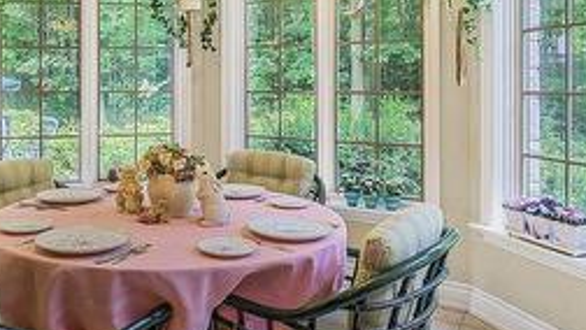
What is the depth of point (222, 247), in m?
1.95
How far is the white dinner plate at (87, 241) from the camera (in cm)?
197.2
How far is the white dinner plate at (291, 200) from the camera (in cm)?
261.1
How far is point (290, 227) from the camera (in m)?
2.16
